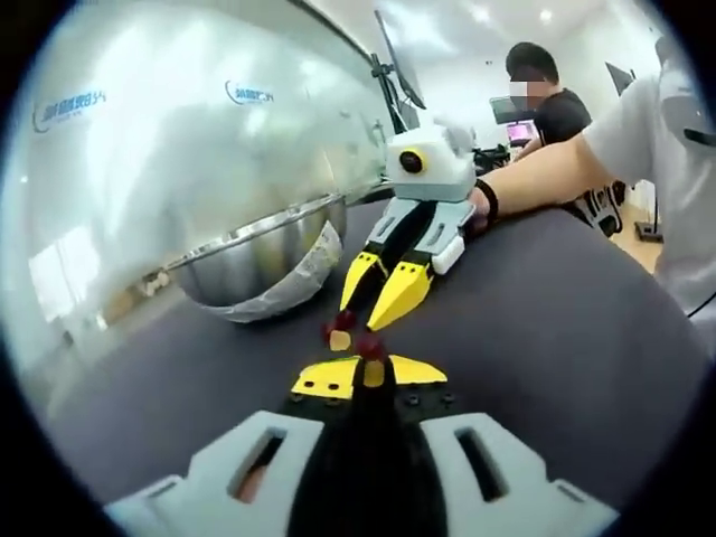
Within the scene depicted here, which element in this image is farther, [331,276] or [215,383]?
[331,276]

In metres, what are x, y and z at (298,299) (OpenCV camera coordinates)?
(-0.057, 0.032, 0.192)

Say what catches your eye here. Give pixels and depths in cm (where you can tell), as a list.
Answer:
- dark bench (583, 336)
- dark red candy (368, 347): 12.9 cm
- steel bowl (263, 253): 15.0 cm

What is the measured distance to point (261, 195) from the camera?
74.0 centimetres

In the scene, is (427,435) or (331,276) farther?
(331,276)

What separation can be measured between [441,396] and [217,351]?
0.213m

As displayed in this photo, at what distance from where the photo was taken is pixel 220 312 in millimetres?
173

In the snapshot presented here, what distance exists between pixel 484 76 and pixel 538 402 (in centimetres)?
392.0

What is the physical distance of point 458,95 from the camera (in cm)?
263.7

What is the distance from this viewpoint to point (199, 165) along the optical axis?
508 millimetres

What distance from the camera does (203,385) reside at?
5.64 inches

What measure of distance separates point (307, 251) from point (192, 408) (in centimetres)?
15.9

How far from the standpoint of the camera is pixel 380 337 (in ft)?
0.529

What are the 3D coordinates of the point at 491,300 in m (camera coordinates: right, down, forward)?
(0.095, 0.030, 0.157)

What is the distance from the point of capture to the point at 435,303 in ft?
0.587

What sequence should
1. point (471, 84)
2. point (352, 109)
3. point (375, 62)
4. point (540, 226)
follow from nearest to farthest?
1. point (540, 226)
2. point (375, 62)
3. point (352, 109)
4. point (471, 84)

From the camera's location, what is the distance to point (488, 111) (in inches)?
101.13

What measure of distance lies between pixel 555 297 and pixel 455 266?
0.350 ft
